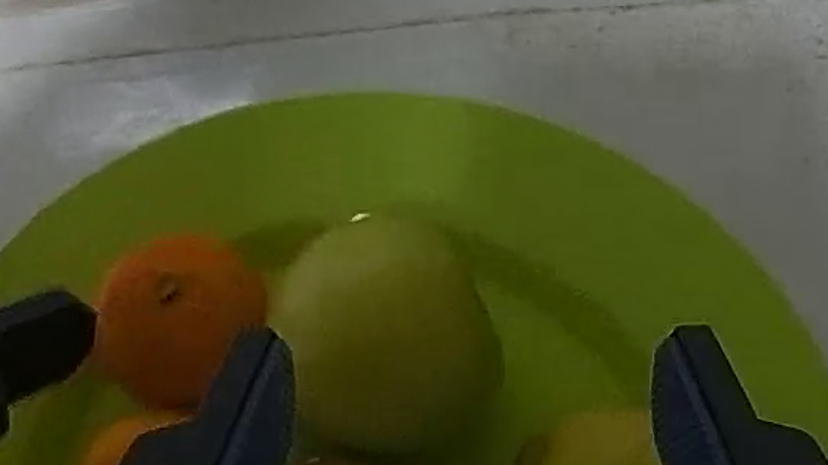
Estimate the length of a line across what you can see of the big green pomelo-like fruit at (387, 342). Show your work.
True size ≈ 4.9 cm
Edge pixels: (352, 221), (420, 452)
Size in pixels = √((420 − 352)² + (452 − 221)²) = 241 px
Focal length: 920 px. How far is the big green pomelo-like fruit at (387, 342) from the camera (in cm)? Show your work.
Distance from the camera = focal length × true size / size in pixels = 920 × 4.9 / 241 = 18.7 cm
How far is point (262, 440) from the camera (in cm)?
9.9
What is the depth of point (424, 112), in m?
0.238
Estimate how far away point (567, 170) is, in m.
0.228
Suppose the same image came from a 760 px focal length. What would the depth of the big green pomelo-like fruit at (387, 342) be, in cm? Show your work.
Distance from the camera = focal length × true size / size in pixels = 760 × 4.9 / 241 = 15.5 cm
